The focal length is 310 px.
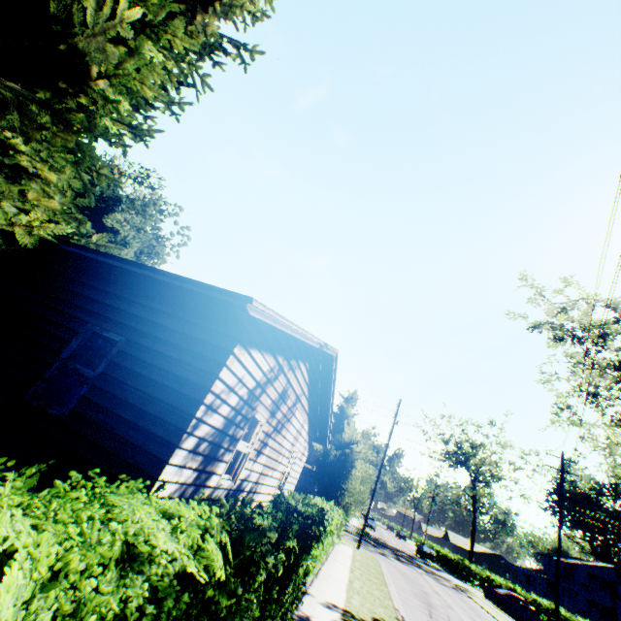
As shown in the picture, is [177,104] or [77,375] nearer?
[177,104]

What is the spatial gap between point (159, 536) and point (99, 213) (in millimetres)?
33587

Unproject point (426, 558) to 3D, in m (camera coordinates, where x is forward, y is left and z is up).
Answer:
(45.94, -17.15, -36.68)

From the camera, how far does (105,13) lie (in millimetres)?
5707

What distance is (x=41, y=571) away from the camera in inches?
63.0

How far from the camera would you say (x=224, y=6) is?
29.8ft

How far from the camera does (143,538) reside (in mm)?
2154

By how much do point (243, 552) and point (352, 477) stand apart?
1471 cm

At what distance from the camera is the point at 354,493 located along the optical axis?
56.8ft

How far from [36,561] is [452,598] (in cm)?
3102

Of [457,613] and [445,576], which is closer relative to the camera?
[457,613]

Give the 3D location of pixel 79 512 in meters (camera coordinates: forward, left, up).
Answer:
(2.02, 1.50, -1.31)

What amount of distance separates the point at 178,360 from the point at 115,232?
2760 cm

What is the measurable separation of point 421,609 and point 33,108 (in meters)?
21.9

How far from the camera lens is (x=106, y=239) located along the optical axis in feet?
23.8

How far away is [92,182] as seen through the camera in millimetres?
27516

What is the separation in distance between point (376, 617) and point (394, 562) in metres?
20.8

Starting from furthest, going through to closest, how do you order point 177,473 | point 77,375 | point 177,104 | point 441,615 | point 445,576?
point 445,576 → point 441,615 → point 77,375 → point 177,104 → point 177,473

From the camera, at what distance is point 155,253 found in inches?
1284

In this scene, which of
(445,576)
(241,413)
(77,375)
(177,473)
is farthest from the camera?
(445,576)

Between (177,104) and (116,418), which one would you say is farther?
(177,104)

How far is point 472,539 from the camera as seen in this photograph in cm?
4659

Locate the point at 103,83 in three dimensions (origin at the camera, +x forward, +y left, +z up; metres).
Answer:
(6.36, 4.24, 4.64)
